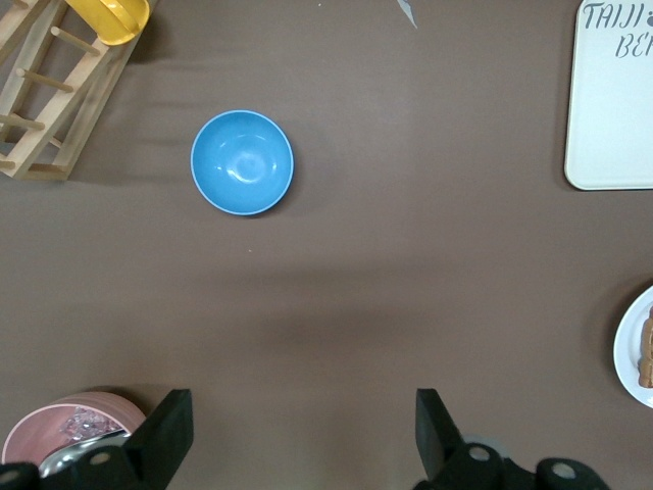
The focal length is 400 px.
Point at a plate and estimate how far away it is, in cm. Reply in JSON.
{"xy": [629, 332], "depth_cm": 58.5}
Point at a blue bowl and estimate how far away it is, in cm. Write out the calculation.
Pixel: (241, 153)
Opposite edges: (242, 110), (242, 214)
Apparent size = 214 − 110 = 104 px
Actual size ≈ 13.4 cm
Distance = focal length × actual size / apparent size = 400 × 13.4 / 104 = 51.5 cm
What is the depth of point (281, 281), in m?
0.592
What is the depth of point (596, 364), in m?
0.613
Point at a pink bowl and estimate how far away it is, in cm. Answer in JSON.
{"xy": [37, 436], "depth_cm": 58.3}
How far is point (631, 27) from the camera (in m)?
0.529
